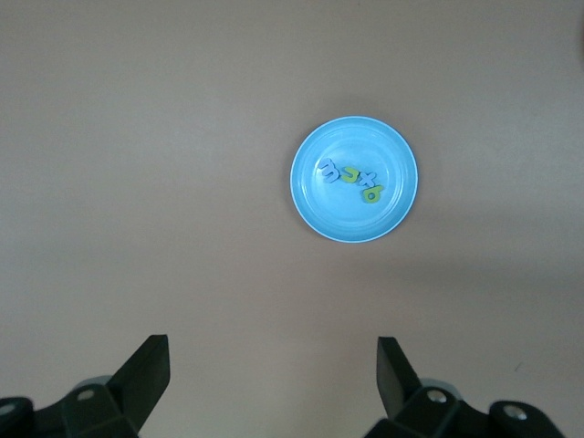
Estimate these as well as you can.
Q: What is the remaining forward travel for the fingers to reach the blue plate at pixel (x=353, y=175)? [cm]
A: That'd be 41.9 cm.
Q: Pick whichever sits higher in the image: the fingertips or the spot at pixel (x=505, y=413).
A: The fingertips are higher in the image.
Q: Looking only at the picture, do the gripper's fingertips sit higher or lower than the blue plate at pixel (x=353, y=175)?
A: The gripper's fingertips are lower in the picture.
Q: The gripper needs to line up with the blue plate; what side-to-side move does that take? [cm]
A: Probably 10.4 cm right.
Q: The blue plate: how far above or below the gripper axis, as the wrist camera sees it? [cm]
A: Should be 10.2 cm up.
